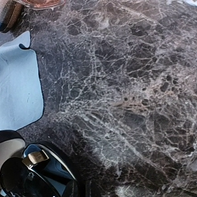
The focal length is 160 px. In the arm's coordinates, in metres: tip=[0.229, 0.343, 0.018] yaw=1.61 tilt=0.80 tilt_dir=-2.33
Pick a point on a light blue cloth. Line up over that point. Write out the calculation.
Light blue cloth: pixel (12, 90)
Where the gripper would land: (81, 187)
Offset right in the image ~ -0.103 m
Offset up in the image ~ 0.079 m
Image right, in the arm's axes = (cos(yaw), sin(yaw)) = (cos(1.61), sin(1.61)) = (-0.039, 0.999)
Image up, in the arm's axes = (-sin(yaw), cos(yaw)) = (-0.999, -0.039)
Move = offset right * image right + offset up * image up = -0.103 * (-0.039, 0.999) + 0.079 * (-0.999, -0.039) = (-0.075, -0.106) m
Target = tip + move = (0.229, 0.343) + (-0.075, -0.106) = (0.154, 0.237) m
Distance to move = sqrt((-0.075)**2 + (-0.106)**2) = 0.130 m
Lined up already (within 0.02 m)? 0.130 >= 0.02, so no
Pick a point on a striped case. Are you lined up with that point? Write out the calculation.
Striped case: pixel (8, 14)
Where the gripper would land: (81, 187)
Offset right in the image ~ -0.097 m
Offset up in the image ~ 0.174 m
Image right, in the arm's axes = (cos(yaw), sin(yaw)) = (cos(1.61), sin(1.61)) = (-0.039, 0.999)
Image up, in the arm's axes = (-sin(yaw), cos(yaw)) = (-0.999, -0.039)
Move = offset right * image right + offset up * image up = -0.097 * (-0.039, 0.999) + 0.174 * (-0.999, -0.039) = (-0.170, -0.104) m
Target = tip + move = (0.229, 0.343) + (-0.170, -0.104) = (0.059, 0.239) m
Distance to move = sqrt((-0.170)**2 + (-0.104)**2) = 0.199 m
Lined up (within 0.02 m)? 0.199 >= 0.02, so no
